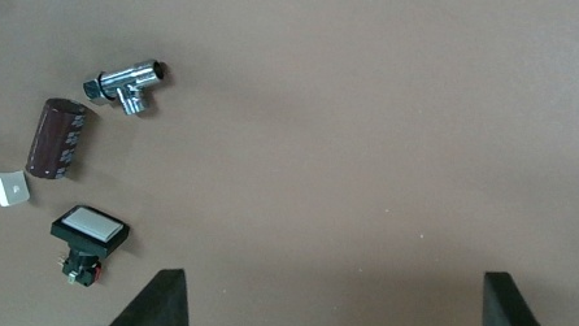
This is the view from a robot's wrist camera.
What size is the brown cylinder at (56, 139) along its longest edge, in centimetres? 6.6 cm
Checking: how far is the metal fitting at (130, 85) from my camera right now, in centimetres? 39.1 cm
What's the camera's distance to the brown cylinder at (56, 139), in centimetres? 39.5 cm
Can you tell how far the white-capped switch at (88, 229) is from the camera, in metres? 0.404 m
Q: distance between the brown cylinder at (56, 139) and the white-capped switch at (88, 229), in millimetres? 76 mm
